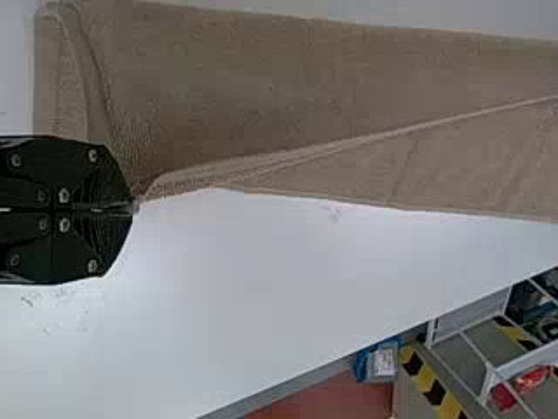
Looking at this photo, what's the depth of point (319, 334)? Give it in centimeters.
57.7
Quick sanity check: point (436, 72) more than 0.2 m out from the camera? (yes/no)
Yes.
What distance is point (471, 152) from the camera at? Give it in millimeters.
481
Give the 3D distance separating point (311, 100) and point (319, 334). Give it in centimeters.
36.5
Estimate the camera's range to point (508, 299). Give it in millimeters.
2358
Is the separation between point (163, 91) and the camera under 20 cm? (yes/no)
No.
